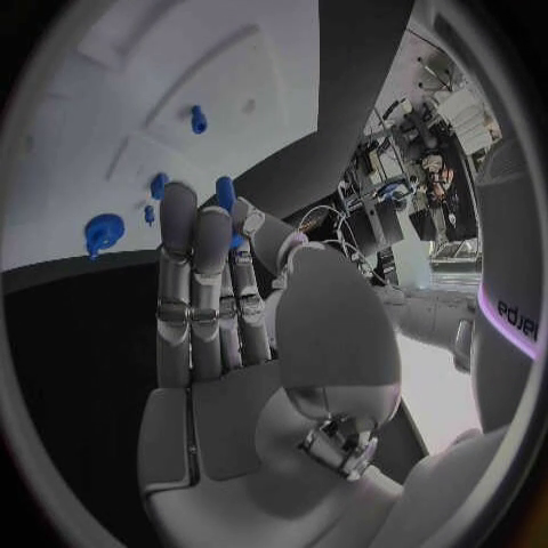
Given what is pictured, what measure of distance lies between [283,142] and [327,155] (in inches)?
5.50

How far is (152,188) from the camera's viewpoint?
0.136 metres

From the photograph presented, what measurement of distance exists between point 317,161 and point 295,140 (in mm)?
117

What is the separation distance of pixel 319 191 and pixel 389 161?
298.9 cm

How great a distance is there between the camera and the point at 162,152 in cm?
11.7

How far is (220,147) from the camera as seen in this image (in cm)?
15.8

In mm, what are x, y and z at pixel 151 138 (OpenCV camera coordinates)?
(-110, -101, 96)

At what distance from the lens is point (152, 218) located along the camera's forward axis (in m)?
0.166

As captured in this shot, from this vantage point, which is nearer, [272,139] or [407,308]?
[272,139]

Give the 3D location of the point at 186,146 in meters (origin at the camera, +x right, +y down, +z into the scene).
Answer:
(-0.089, -0.109, 0.129)

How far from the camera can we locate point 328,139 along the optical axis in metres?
0.228

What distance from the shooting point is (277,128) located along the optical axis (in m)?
0.167

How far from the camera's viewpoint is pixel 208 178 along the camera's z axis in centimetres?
20.1

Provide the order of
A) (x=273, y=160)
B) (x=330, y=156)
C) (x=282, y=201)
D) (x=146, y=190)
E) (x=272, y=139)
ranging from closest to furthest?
(x=146, y=190), (x=272, y=139), (x=273, y=160), (x=330, y=156), (x=282, y=201)

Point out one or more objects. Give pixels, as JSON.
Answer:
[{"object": "small blue peg", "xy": [224, 191]}]

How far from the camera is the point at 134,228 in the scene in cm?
19.4

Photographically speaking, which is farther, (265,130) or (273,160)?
(273,160)

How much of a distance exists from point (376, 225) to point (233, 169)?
120.5cm
